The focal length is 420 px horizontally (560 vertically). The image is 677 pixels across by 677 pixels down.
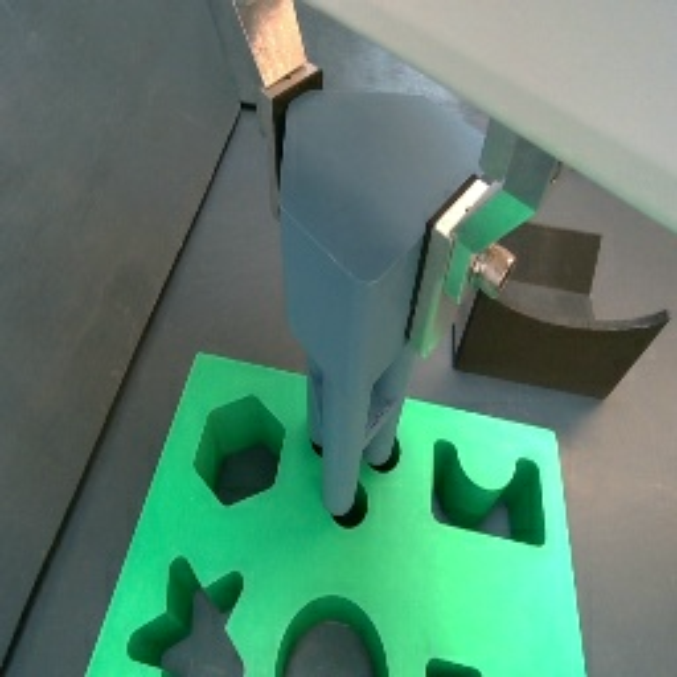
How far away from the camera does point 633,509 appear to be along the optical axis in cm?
28.0

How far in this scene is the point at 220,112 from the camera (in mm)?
453

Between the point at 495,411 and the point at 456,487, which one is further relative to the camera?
the point at 495,411

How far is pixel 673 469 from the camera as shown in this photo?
29.4 centimetres

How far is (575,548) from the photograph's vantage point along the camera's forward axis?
26.7 centimetres

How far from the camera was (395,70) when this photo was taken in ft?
1.735

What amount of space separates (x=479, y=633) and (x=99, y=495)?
243 mm

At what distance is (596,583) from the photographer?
25.8cm

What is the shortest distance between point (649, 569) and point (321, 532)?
0.708ft

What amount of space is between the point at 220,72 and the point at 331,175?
40.3 centimetres

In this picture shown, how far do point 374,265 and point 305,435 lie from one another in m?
0.139

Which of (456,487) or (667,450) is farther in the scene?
(667,450)

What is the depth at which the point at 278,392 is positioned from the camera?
0.257 meters

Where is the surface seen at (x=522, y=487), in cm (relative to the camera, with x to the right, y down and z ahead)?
(12.0, 6.9, 25.7)

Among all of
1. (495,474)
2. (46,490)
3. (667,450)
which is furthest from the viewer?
(667,450)

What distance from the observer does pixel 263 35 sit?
0.125 meters

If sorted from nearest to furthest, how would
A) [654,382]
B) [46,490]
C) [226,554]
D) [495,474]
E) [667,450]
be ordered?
[226,554]
[495,474]
[46,490]
[667,450]
[654,382]

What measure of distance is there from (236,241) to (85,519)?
20.9 cm

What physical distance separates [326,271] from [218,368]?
15.6cm

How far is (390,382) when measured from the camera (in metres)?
0.194

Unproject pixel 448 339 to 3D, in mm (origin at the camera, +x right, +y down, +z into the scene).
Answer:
(97, -1, 341)

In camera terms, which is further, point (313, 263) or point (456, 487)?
point (456, 487)

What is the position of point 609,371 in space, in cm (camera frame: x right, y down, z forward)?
(20.3, 1.6, 29.8)
